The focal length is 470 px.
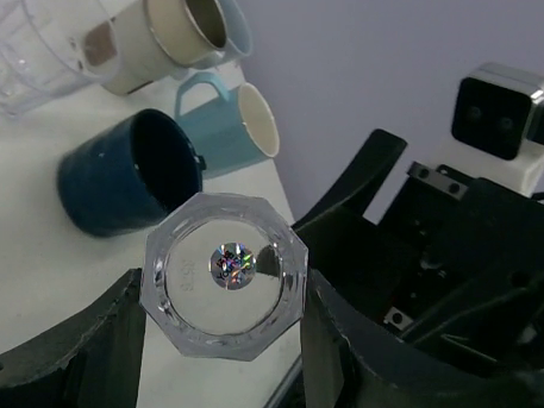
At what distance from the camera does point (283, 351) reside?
0.62 meters

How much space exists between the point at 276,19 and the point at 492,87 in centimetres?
63.1

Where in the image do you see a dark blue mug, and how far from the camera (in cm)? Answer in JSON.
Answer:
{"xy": [116, 180], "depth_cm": 33.2}

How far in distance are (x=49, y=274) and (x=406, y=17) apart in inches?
25.67

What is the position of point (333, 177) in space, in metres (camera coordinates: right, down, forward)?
(0.107, -0.045, 0.819)

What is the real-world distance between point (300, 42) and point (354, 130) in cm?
17.6

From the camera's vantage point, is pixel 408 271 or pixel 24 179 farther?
pixel 24 179

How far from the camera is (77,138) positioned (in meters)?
0.40

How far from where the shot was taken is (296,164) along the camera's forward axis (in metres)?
0.84

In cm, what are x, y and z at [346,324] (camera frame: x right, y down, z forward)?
(1.8, 2.8, 10.9)

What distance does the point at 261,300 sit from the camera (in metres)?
0.13

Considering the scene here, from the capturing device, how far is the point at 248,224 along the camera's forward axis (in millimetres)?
131

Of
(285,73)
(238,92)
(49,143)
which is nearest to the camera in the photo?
(49,143)

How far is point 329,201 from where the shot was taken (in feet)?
0.84

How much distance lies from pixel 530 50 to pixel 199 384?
64.4cm

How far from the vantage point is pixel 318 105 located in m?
0.81

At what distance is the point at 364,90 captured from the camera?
781mm

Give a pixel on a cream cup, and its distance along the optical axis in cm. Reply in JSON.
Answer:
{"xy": [163, 25], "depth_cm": 40.4}

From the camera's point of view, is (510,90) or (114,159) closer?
(510,90)
